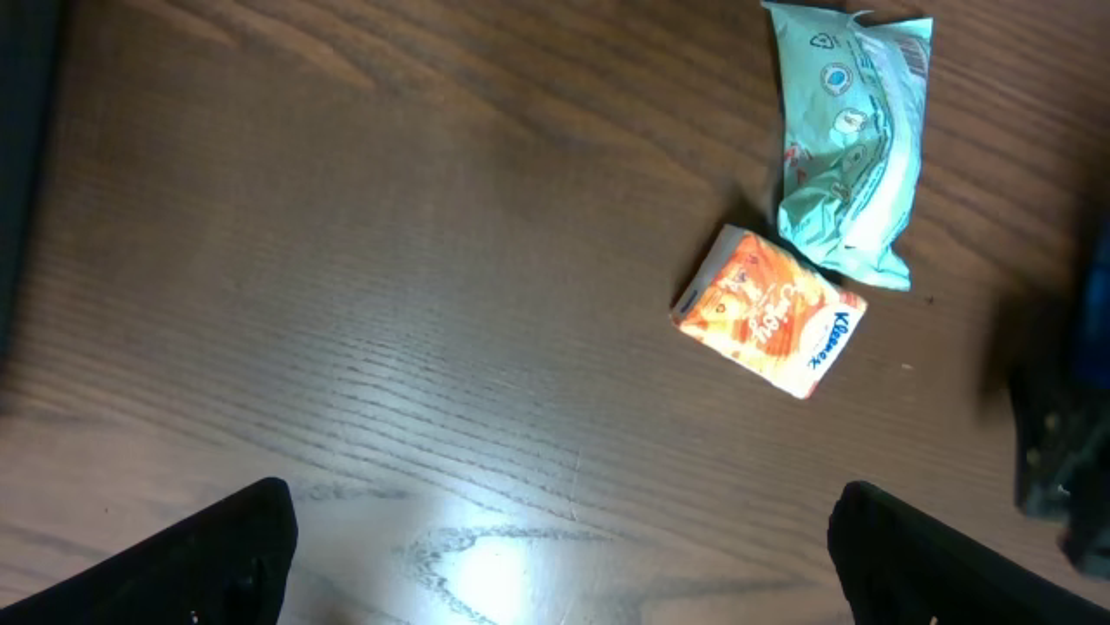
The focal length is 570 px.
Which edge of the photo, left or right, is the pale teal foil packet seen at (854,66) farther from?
left

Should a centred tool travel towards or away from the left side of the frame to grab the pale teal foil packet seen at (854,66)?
away from

